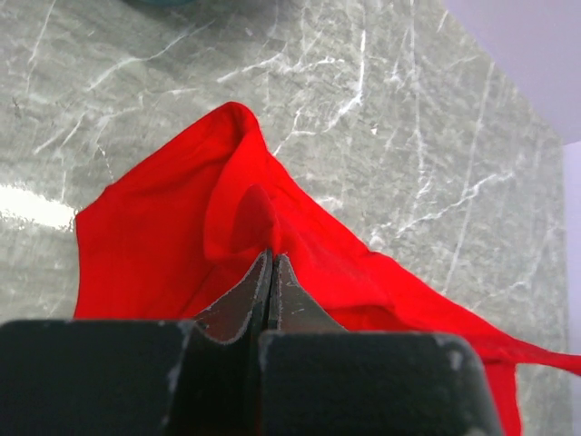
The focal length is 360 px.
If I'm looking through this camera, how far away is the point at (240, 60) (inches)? 12.6 inches
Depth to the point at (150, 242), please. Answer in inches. 9.8 inches
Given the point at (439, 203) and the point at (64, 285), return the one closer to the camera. the point at (64, 285)
